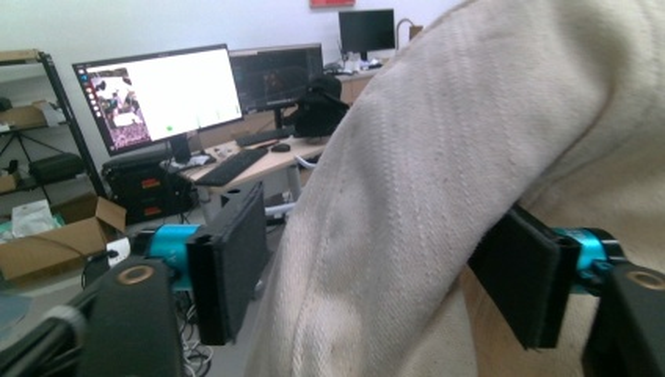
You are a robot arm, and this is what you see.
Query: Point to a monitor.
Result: column 160, row 95
